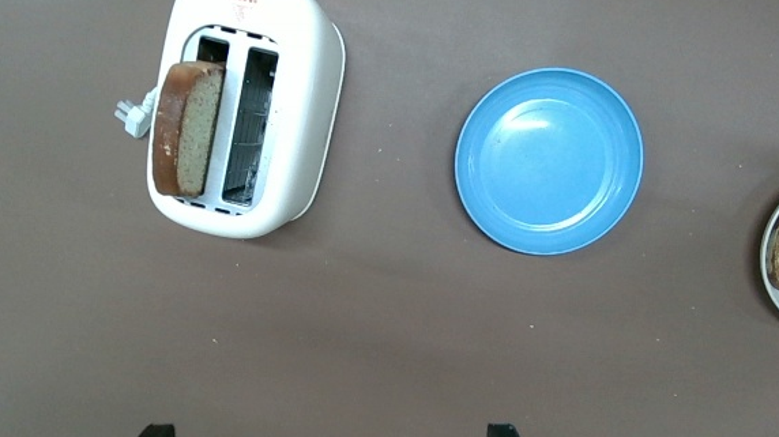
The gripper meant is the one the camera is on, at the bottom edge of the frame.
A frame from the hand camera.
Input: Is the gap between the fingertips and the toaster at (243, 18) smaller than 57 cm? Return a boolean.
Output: True
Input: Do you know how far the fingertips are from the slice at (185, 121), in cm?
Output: 28.5 cm.
